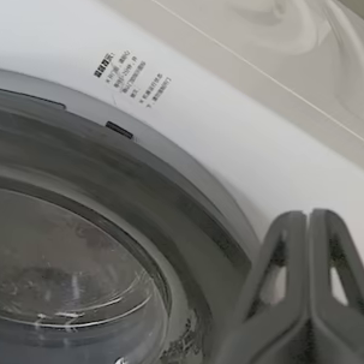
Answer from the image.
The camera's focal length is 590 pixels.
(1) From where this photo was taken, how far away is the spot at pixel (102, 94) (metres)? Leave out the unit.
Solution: 0.414
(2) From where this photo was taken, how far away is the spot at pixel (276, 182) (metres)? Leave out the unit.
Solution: 0.446
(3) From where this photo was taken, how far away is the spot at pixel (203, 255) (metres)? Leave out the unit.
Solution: 0.454
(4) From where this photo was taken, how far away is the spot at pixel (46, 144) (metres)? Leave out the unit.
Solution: 0.409
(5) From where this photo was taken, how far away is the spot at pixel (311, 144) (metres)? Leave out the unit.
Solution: 0.434
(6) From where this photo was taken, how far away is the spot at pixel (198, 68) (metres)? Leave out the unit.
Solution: 0.409
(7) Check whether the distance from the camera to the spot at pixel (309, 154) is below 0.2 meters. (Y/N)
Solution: N.
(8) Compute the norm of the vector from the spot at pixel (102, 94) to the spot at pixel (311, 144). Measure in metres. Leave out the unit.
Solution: 0.154
